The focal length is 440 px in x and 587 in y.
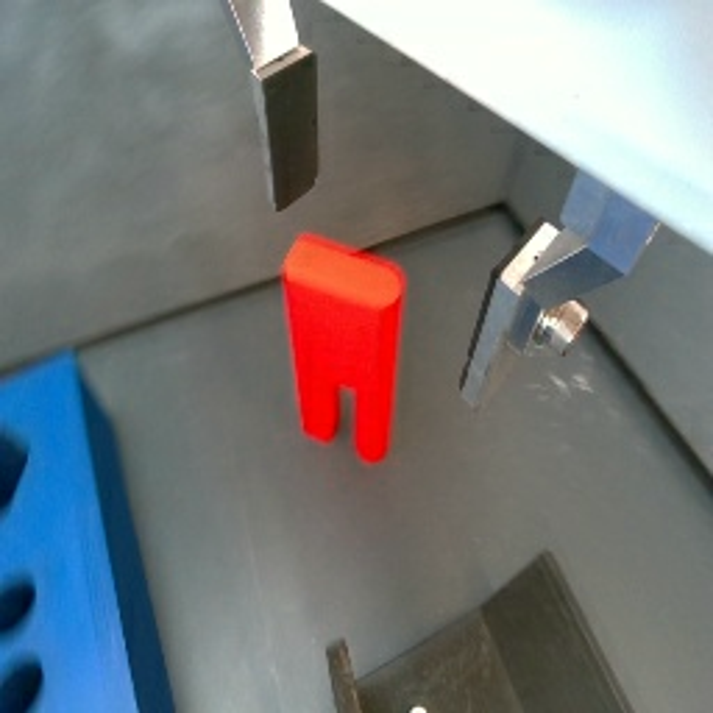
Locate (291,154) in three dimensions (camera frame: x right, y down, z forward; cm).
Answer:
(-1.8, -4.9, 13.8)

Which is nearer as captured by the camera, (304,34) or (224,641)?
(224,641)

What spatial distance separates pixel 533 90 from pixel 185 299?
277 millimetres

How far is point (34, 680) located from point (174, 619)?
0.058m

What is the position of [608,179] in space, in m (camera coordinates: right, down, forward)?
(0.043, -0.022, 0.071)

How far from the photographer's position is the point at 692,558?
23.0 centimetres

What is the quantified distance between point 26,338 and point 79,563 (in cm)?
16.4

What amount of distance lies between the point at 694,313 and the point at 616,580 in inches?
5.15

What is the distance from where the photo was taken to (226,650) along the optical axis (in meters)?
0.211

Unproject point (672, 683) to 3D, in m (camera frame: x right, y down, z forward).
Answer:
(0.152, 0.114, 0.202)

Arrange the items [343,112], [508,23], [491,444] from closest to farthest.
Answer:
[508,23]
[491,444]
[343,112]

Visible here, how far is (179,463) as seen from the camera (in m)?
0.259

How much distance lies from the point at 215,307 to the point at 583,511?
0.846ft

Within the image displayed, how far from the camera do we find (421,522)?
24.1cm

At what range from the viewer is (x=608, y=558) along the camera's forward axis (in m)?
0.230

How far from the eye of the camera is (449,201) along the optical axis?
350 millimetres

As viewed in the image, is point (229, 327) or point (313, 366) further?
point (229, 327)

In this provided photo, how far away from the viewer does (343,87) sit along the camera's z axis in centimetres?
31.8

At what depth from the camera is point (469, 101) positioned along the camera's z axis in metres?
0.342

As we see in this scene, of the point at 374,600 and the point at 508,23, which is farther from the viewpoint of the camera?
the point at 374,600

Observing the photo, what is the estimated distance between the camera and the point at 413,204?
342mm

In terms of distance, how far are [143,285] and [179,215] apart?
1.74 inches

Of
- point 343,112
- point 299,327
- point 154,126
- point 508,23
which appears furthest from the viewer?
point 343,112
